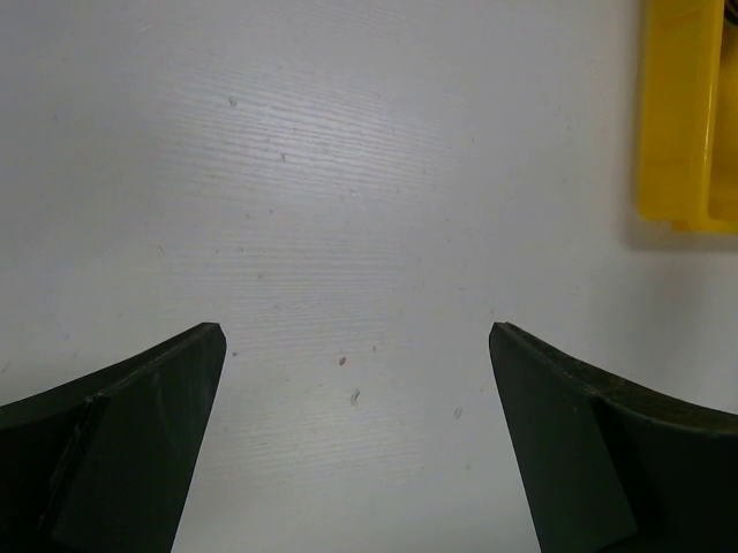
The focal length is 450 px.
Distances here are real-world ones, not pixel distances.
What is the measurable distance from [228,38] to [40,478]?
0.829 feet

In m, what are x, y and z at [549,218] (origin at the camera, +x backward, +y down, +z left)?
(-0.372, -0.054, -0.147)

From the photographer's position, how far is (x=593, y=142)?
388 mm

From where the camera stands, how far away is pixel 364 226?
300mm

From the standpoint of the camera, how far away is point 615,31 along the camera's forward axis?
389 mm

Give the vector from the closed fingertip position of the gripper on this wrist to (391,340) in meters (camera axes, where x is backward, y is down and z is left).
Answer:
(-0.166, 0.024, -0.019)

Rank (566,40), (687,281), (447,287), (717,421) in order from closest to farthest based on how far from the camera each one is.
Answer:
1. (717,421)
2. (447,287)
3. (566,40)
4. (687,281)

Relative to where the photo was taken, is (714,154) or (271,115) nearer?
(271,115)

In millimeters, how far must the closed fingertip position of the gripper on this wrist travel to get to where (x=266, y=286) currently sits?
139

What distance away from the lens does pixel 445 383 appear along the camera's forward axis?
338mm

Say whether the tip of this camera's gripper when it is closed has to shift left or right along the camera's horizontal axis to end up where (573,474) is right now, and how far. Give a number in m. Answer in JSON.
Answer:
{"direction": "right", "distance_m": 0.047}

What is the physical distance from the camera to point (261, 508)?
0.930ft

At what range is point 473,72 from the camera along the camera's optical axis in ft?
1.076

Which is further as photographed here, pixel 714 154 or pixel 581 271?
pixel 714 154

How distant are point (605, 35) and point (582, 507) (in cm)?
42.5

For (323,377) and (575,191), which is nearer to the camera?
(323,377)

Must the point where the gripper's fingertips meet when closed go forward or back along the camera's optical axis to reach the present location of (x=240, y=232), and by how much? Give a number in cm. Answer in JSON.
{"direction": "forward", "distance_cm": 11.6}

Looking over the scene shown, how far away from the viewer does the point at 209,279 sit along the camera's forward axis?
0.260m

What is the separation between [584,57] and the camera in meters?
0.375

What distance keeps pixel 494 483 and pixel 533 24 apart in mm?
368

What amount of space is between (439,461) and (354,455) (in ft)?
0.241

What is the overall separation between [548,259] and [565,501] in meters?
0.307

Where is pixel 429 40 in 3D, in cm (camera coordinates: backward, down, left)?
(-31.0, -16.8, -4.0)

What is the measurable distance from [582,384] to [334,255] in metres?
0.216

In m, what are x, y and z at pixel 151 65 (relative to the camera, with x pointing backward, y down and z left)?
(-0.238, -0.116, 0.118)

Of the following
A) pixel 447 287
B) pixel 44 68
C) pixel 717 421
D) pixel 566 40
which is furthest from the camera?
pixel 566 40

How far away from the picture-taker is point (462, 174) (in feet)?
1.086
